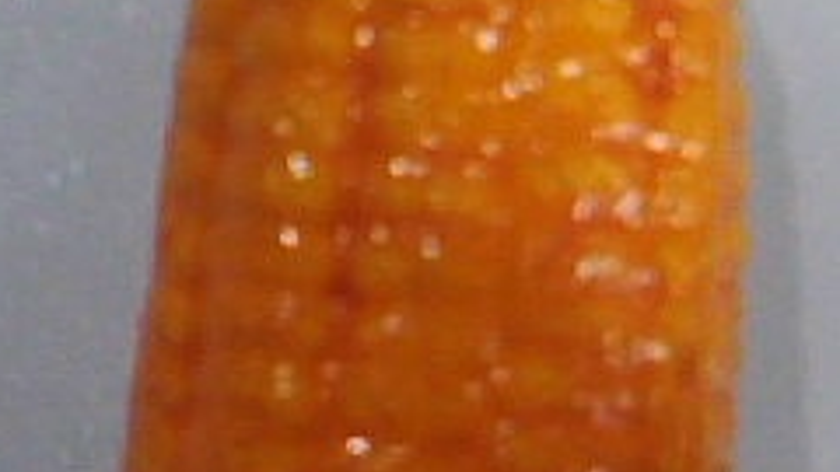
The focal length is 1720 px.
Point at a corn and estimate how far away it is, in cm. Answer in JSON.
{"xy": [432, 337], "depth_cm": 9.6}
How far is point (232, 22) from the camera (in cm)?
10.4
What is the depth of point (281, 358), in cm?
9.8
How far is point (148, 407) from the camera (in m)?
0.104
